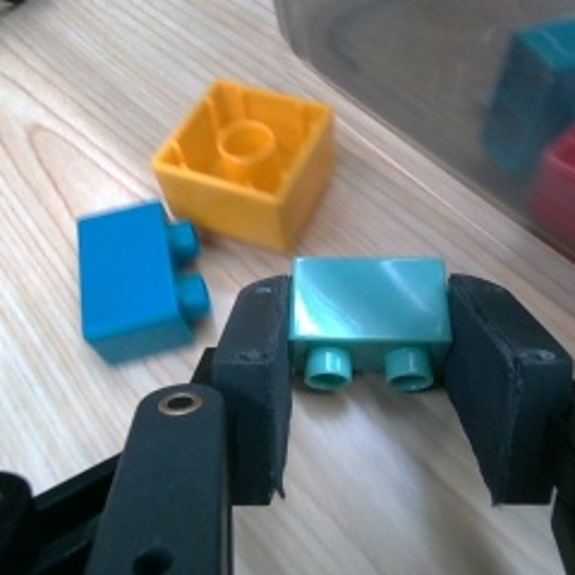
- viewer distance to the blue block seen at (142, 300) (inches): 4
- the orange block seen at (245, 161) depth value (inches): 5
